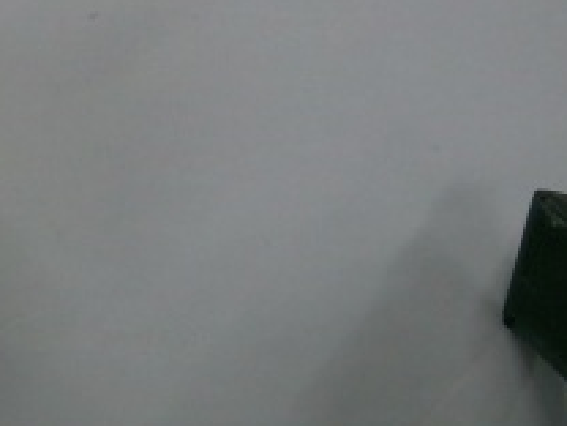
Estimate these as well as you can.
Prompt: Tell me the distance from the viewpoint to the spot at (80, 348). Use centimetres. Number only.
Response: 9.0

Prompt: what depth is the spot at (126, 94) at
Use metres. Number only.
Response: 0.112

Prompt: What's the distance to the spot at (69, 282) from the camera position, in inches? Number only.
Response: 3.7

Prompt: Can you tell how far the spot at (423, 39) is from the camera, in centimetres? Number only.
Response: 13.0

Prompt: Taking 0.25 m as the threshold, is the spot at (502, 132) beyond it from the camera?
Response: No.

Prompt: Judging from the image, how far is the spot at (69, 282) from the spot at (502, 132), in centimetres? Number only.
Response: 8.7

